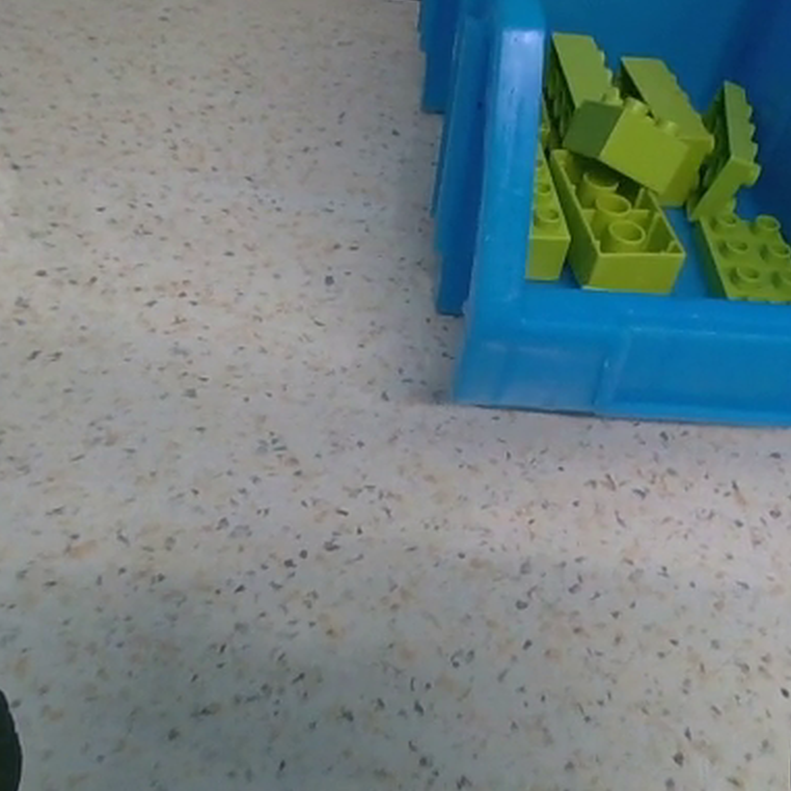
To bring the fingertips to the lime green lego at column 625, row 243, the gripper must move 0.076 metres right, 0.007 metres up and 0.215 metres forward.
The approach-axis offset between the TCP and the lime green brick at column 731, row 171 is 0.252 metres.
The left/right gap between the gripper fingers and the lime green brick at column 731, row 171 measures 0.123 metres right.
Looking through the wrist camera, the vertical separation between the gripper's forward line and the lime green brick at column 731, row 171 is 0.026 metres up.
